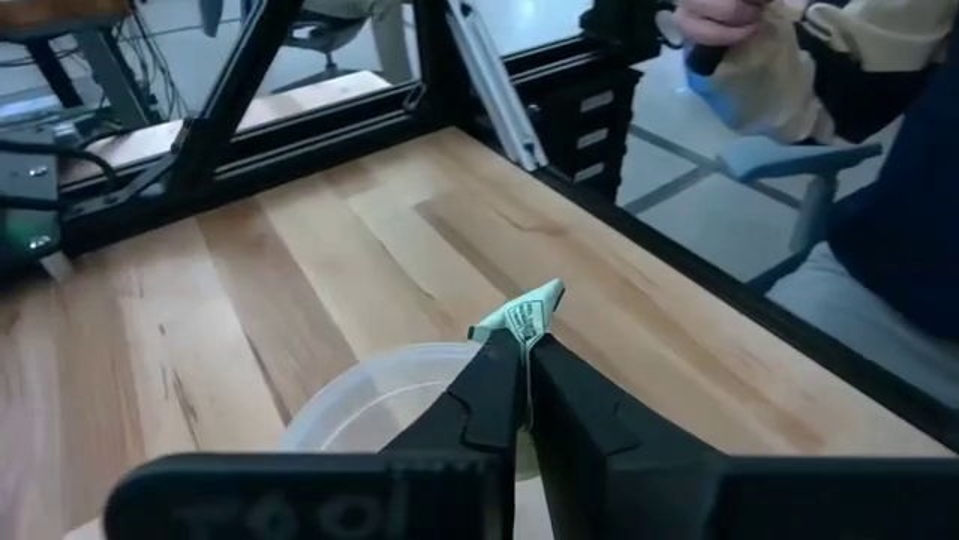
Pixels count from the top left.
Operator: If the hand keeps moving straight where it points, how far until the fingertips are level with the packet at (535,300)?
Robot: I'd say 1.0cm.
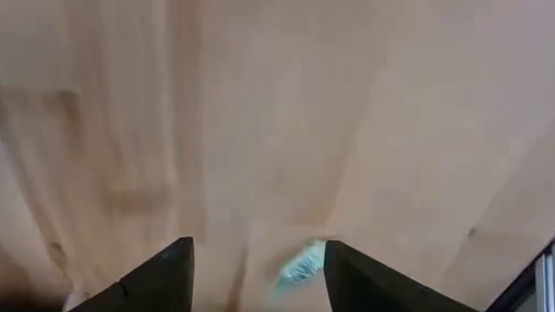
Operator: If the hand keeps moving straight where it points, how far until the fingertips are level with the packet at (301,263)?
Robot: I'd say 11.3cm.
